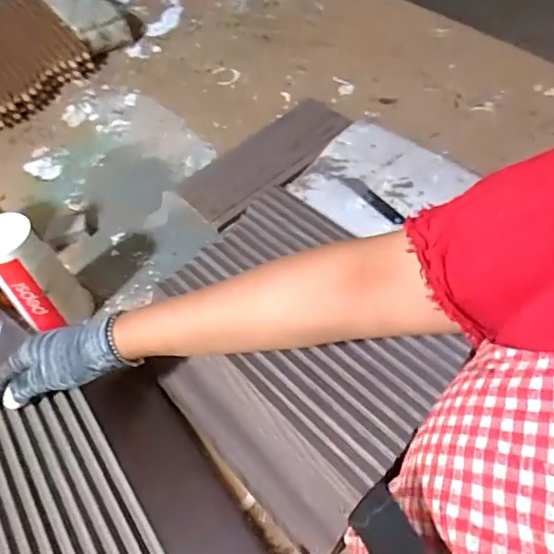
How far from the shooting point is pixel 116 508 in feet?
1.413

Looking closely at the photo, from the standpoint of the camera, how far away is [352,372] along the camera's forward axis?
47.7 cm

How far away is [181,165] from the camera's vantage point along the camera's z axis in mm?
831

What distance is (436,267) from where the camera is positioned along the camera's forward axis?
1.002 feet

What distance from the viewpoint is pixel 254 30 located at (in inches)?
41.46

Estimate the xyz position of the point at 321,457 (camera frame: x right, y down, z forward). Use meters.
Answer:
(0.037, 0.151, 0.434)

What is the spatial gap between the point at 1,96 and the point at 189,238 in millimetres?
520

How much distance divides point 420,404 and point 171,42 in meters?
0.923

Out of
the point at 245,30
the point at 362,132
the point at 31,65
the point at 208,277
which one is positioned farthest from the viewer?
the point at 245,30

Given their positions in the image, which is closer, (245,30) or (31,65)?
(31,65)

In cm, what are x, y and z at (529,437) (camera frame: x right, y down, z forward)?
(9.6, 6.1, 20.0)

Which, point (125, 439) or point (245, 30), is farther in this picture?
point (245, 30)

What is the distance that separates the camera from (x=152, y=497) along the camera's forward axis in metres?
0.444

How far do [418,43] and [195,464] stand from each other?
854 mm

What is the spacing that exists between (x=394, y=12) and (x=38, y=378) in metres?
0.941

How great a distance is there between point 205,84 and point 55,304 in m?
0.541

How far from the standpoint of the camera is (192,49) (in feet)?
3.375

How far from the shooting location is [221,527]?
0.470 meters

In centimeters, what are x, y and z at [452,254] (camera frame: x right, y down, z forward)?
(10.1, -1.3, 29.5)

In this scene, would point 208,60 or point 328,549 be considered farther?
point 208,60

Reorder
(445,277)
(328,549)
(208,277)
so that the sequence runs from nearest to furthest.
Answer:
(445,277) < (328,549) < (208,277)

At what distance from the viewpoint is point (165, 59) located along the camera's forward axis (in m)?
1.020

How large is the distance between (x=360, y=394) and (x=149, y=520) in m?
0.207
